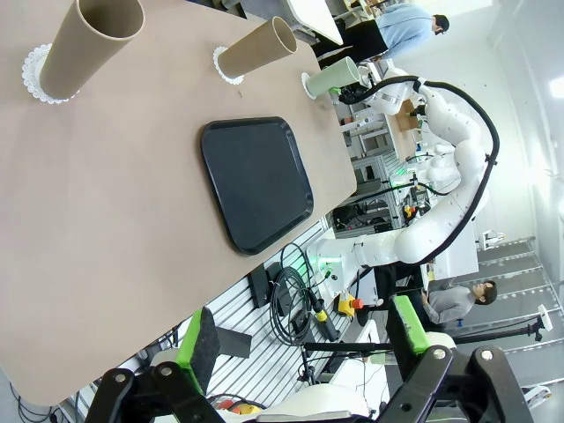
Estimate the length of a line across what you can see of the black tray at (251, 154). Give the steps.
Actual size ≈ 26.6 cm
Edges: (239, 120), (278, 238)
Size in the image = sqrt((278 - 239)^2 + (238 - 120)^2) = 124 px
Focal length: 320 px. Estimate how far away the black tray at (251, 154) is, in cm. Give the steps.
Distance from the camera = focal length * actual size / size in the image = 320 * 26.6 / 124 = 68.6 cm
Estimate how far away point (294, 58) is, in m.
0.96
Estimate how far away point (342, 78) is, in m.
0.95
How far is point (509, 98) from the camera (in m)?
3.70
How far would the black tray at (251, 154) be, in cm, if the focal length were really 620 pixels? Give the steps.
Distance from the camera = focal length * actual size / size in the image = 620 * 26.6 / 124 = 133.0 cm
